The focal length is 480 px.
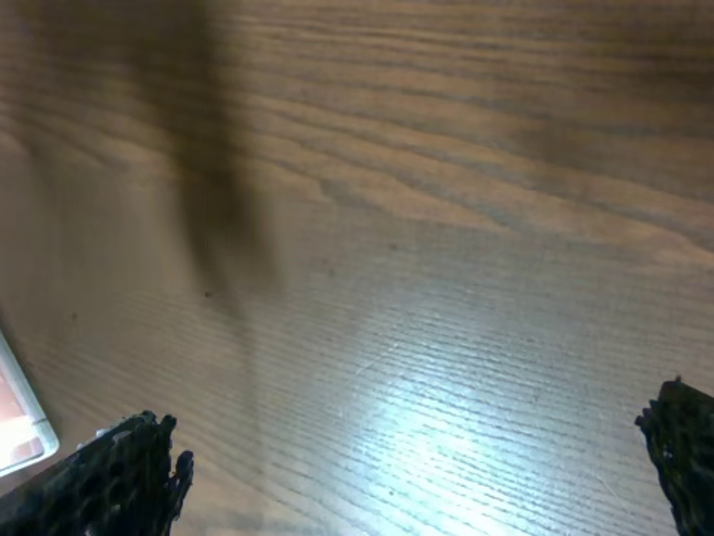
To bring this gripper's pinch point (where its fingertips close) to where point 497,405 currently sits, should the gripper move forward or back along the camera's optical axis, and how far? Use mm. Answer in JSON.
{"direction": "forward", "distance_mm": 138}

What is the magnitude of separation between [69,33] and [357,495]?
1.172ft

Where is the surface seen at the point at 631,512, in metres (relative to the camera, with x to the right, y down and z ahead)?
(0.125, 0.111, 0.209)

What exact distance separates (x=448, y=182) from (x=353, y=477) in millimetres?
167

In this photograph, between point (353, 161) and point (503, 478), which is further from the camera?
point (353, 161)

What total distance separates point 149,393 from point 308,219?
0.164 meters

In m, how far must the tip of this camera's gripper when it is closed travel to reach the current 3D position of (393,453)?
0.174

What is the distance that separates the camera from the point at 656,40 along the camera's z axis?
7.80 inches

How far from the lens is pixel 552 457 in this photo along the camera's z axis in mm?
223

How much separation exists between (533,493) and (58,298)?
0.337m

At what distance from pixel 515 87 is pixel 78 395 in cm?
34.9

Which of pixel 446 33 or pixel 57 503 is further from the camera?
pixel 446 33

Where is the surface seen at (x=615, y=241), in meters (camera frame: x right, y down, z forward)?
(0.116, -0.012, 0.208)

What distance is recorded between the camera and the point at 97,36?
33.3 cm

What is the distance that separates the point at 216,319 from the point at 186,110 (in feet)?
0.425

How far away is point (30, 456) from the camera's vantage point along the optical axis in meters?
0.191

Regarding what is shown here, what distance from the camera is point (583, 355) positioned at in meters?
0.215

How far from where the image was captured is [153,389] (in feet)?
1.064

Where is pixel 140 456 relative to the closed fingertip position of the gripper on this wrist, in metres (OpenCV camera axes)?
(-0.046, 0.000, -0.003)

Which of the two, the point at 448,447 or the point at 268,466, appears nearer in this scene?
the point at 448,447

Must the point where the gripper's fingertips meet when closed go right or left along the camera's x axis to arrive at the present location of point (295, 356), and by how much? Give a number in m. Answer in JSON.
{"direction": "left", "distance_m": 0.041}

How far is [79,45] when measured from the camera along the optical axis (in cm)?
34.0

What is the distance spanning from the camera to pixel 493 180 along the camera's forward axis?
0.229 m

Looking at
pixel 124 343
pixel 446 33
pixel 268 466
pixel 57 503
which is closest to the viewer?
pixel 57 503

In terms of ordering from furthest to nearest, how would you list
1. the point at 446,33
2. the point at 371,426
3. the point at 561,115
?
the point at 371,426, the point at 446,33, the point at 561,115

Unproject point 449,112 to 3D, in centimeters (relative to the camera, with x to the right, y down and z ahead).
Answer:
(4.6, -7.7, 23.6)

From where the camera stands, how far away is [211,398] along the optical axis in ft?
1.000
